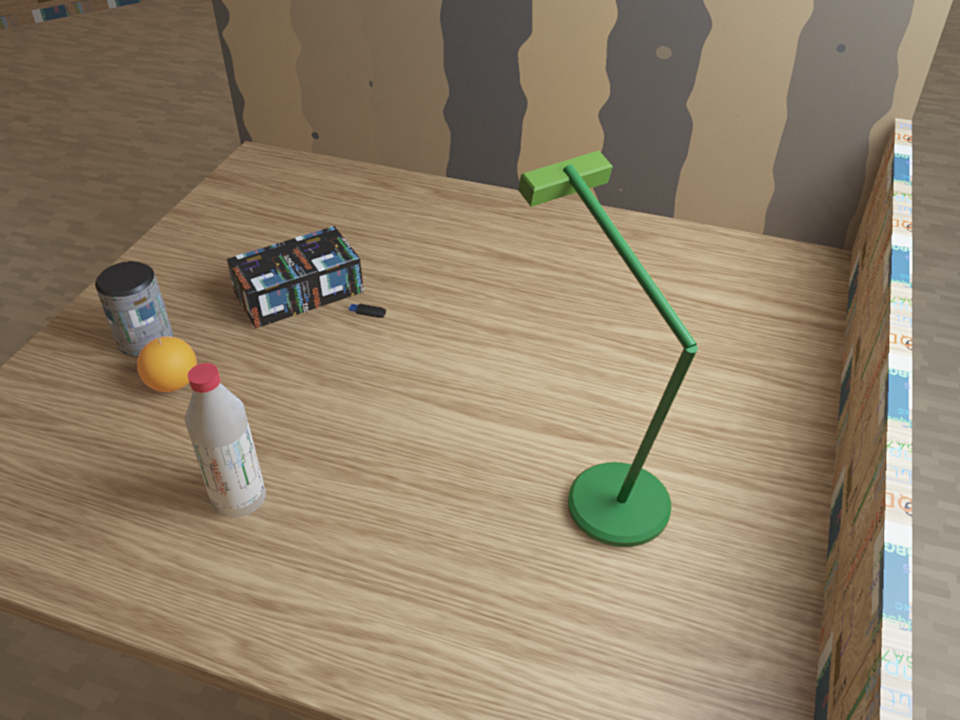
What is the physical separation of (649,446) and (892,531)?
249 millimetres

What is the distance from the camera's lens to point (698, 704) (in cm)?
85.4

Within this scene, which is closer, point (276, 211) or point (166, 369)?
point (166, 369)

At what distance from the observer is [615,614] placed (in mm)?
925

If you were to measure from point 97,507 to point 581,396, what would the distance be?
590mm

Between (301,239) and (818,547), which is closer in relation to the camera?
(818,547)

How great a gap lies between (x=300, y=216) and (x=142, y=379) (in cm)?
43.4

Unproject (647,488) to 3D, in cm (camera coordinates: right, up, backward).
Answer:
(18.9, -14.5, -102.3)

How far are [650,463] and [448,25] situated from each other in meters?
0.737

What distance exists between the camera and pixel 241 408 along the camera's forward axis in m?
0.949

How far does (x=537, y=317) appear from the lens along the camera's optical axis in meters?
1.274

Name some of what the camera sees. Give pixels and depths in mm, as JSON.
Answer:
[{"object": "USB stick", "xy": [368, 310], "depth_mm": 1271}, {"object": "box", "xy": [295, 276], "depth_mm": 1243}]

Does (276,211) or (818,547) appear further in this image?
(276,211)

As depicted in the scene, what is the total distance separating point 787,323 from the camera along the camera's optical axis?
4.140 feet

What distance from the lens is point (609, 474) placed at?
1039 mm

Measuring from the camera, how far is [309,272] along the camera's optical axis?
1250 mm

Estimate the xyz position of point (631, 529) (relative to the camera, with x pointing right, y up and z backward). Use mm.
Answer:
(164, -183, -981)

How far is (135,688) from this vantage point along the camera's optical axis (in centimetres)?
155.6
